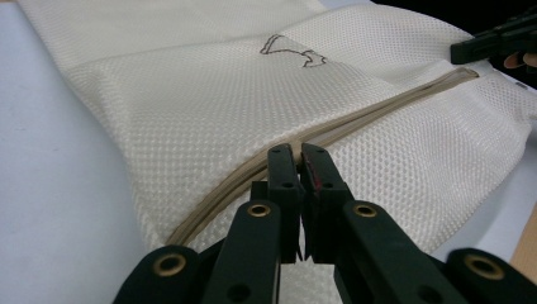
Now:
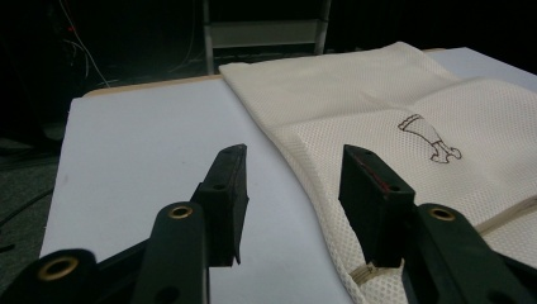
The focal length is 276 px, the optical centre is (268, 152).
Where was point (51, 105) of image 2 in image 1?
out of view
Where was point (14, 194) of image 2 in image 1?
out of view
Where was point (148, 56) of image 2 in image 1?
out of view
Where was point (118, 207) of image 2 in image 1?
out of view
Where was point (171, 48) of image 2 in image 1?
out of view
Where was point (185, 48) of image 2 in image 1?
out of view
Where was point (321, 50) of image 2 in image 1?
out of view
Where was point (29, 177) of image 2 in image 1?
out of view
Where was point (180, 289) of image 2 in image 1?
on the gripper
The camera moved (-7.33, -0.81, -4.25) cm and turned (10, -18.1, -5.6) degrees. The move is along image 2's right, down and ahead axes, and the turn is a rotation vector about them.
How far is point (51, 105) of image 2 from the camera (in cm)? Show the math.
In image 1: out of view, so can't triangulate
Depth ~ 118.5 cm
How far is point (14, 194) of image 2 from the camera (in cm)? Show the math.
In image 1: out of view, so can't triangulate
Depth ~ 95.9 cm
